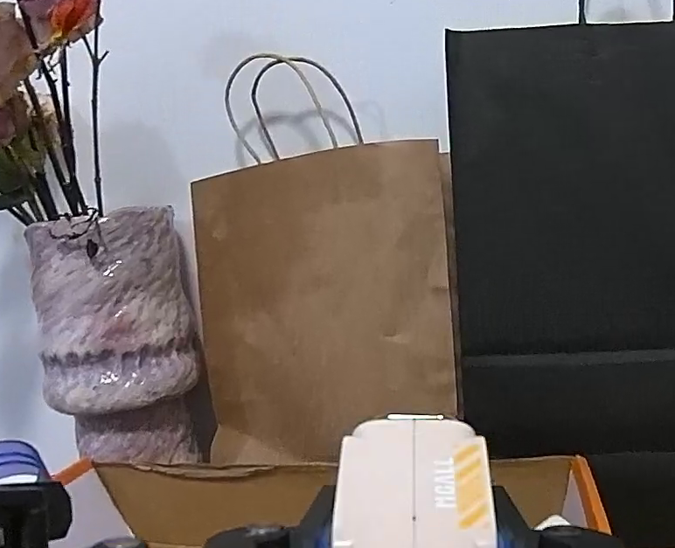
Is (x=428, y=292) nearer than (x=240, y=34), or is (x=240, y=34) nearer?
(x=428, y=292)

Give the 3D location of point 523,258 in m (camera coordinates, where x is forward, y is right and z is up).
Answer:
(0.364, 0.107, 0.010)

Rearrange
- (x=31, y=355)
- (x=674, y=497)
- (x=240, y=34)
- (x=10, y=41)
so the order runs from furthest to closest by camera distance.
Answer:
1. (x=31, y=355)
2. (x=240, y=34)
3. (x=10, y=41)
4. (x=674, y=497)

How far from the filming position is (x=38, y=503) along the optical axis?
13.5cm

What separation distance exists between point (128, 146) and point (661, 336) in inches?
18.38

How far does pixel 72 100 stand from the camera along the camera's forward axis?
58.0cm

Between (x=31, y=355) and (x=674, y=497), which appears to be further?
(x=31, y=355)

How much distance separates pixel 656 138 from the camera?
1.101 feet

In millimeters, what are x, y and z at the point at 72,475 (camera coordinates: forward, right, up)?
(395, -181, -129)

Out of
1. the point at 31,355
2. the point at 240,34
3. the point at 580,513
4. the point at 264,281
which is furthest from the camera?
the point at 31,355

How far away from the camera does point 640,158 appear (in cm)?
34.0

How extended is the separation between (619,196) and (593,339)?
0.085 meters

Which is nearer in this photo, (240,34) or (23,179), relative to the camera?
(23,179)

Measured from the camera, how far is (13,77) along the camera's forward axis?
391 millimetres

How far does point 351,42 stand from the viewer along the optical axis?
19.49 inches

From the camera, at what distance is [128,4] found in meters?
0.557

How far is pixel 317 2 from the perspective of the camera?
501 mm

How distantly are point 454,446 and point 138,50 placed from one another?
0.537 m

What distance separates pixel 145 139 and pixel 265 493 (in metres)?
0.336

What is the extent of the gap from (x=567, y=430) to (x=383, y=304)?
0.148 m

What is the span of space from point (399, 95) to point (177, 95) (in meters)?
0.199

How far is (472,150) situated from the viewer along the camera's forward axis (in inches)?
14.62

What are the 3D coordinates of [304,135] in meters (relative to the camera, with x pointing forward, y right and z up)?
(0.516, -0.028, 0.112)
